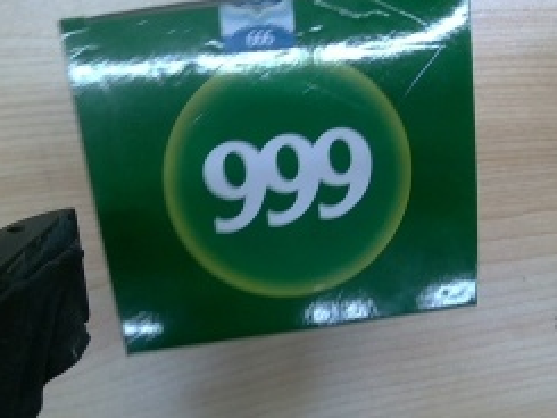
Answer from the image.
Q1. How far is the point at (221, 241) away from the point at (335, 21)? I need it in inches.
A1. 2.0 inches

Q2. the point at (553, 325) further than 5.3 inches from cam
Yes or no?
A2. yes

Q3. Find the depth of the point at (353, 412). I need it in inches.
A3. 8.1 inches

Q4. If I'm looking through this camera, how far away is the point at (330, 330)? I need it in inches.
A4. 7.8 inches

Q5. How much distance separates the camera from the point at (335, 21)? I need it in inches.
A5. 3.9 inches

Q6. I need the actual distance from the point at (360, 385) to the point at (553, 325), not the on-screen one. I need it in inches.
A6. 3.3 inches

Q7. is the point at (158, 55) more distant from the lens than the point at (360, 385)
Yes or no?
A7. no

Q8. Estimate how far from the lens the point at (221, 241) is. I need it in inches.
A8. 4.3 inches

